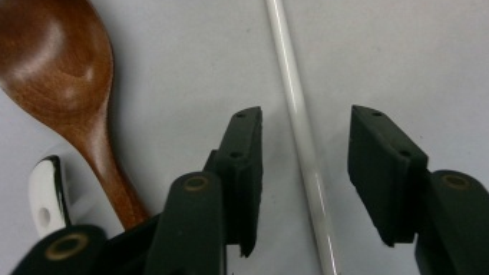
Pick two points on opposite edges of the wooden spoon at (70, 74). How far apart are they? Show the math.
True span ≈ 3.7 cm
Opposite edges: (22, 107), (110, 48)
Apparent span = sqrt((110 - 22)^2 + (107 - 48)^2) = 106 px
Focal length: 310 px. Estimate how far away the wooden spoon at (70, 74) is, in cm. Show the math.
Distance = focal length * true span / apparent span = 310 * 3.7 / 106 = 10.8 cm
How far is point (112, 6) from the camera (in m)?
0.120
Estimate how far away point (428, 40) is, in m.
0.129
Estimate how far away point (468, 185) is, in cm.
6.6
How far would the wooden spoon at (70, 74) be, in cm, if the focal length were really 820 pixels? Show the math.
Distance = focal length * true span / apparent span = 820 * 3.7 / 106 = 28.6 cm
